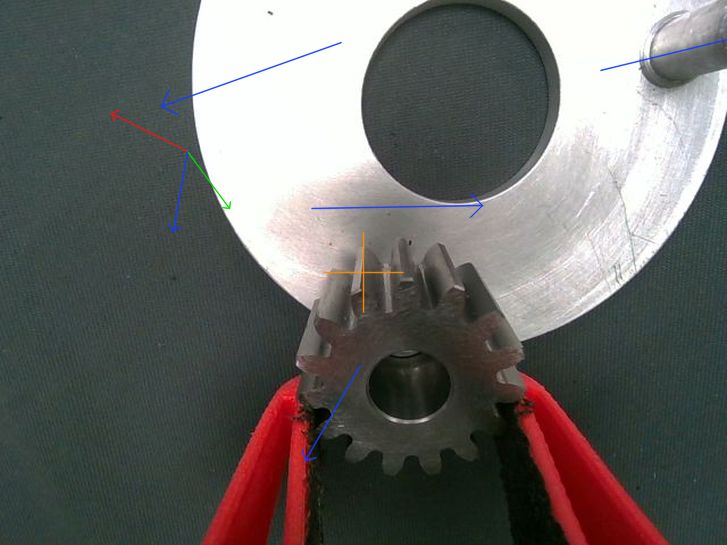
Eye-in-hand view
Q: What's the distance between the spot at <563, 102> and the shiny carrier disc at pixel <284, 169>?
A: It comes to 2.9 inches.
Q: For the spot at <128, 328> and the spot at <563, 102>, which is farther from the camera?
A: The more distant is the spot at <128, 328>.
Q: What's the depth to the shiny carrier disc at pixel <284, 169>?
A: That's 4.5 inches.
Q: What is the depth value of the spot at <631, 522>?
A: Depth: 2.4 inches.
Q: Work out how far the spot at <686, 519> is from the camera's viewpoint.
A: Maybe 5.9 inches.
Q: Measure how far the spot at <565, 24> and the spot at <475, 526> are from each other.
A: My estimate is 6.1 inches.
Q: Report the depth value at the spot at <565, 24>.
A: 4.2 inches or so.
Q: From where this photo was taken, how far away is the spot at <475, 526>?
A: Roughly 5.9 inches.
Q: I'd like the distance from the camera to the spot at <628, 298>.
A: Roughly 5.1 inches.
